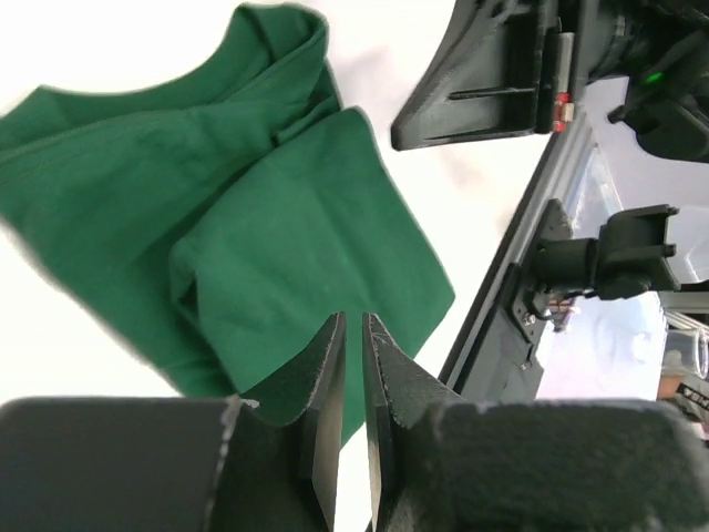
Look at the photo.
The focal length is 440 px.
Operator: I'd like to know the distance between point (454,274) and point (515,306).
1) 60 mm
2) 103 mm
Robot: 2) 103 mm
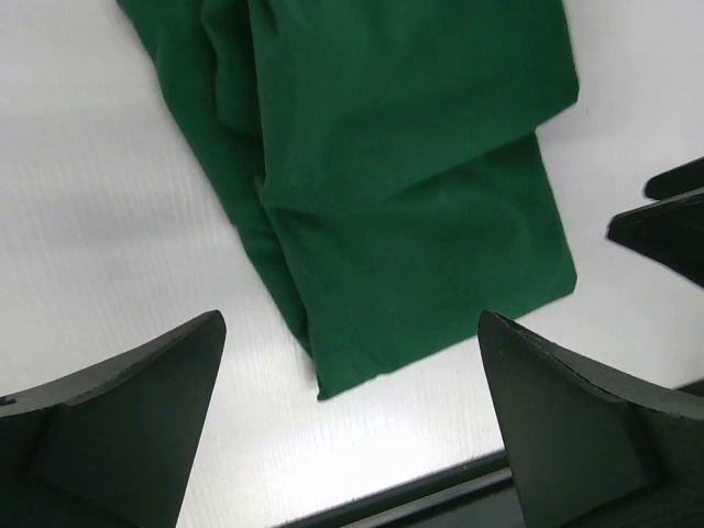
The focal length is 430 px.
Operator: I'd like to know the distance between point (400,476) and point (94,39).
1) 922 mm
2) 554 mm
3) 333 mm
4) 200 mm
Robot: 3) 333 mm
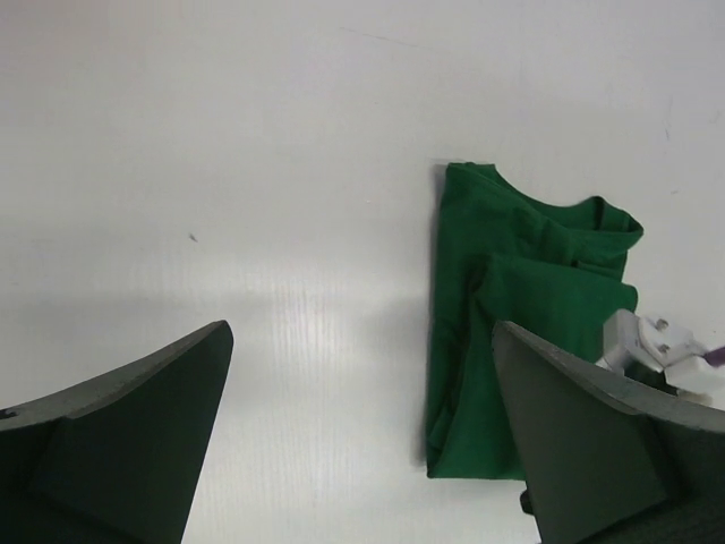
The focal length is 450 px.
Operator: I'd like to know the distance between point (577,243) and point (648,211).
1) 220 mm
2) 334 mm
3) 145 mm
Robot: 3) 145 mm
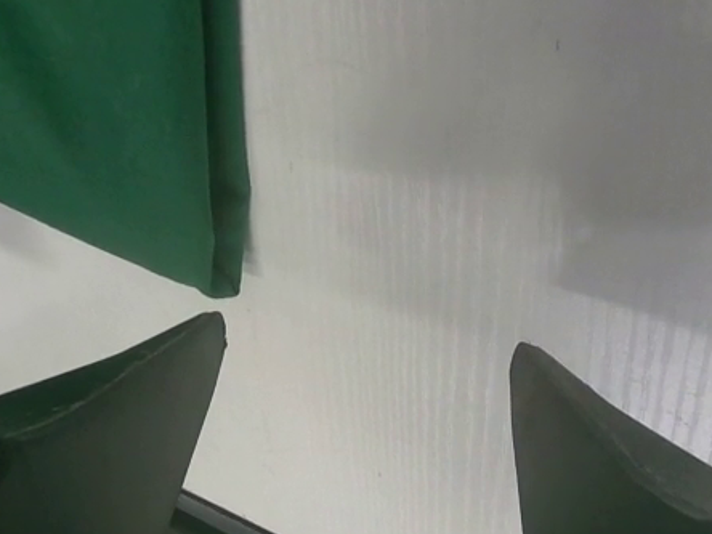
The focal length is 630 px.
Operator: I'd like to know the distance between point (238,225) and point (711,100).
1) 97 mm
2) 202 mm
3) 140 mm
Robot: 3) 140 mm
